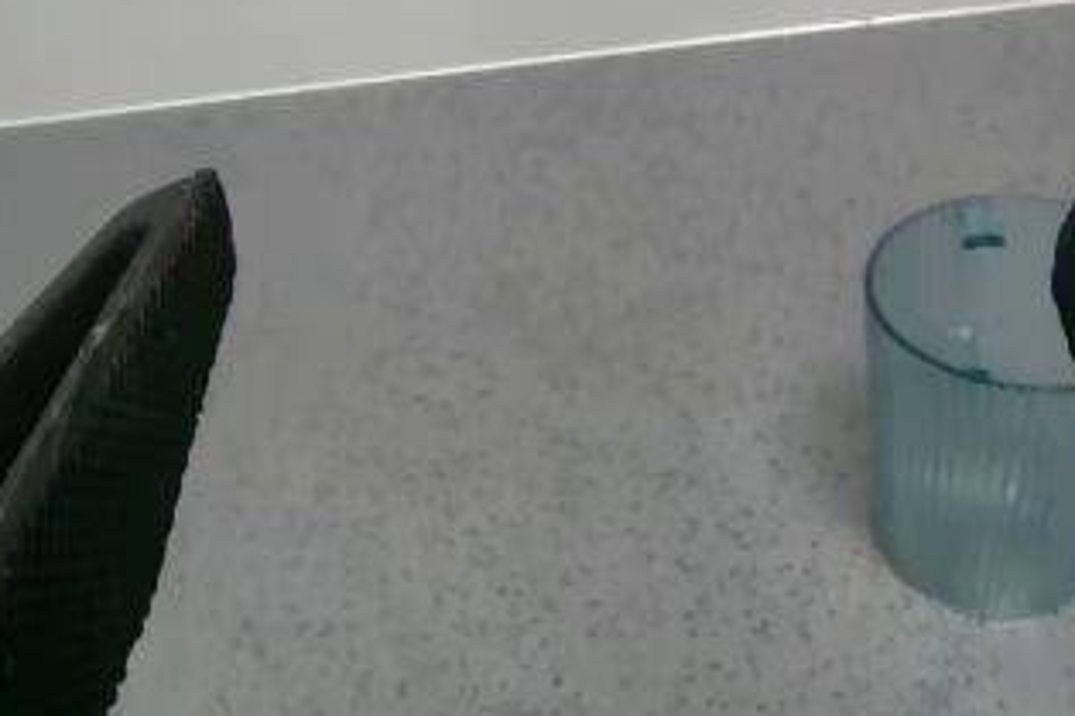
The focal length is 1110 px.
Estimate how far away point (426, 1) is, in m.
0.67
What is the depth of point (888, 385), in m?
0.31
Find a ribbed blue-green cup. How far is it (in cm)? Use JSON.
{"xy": [994, 505], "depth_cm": 31.0}
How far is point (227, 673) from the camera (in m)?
0.37
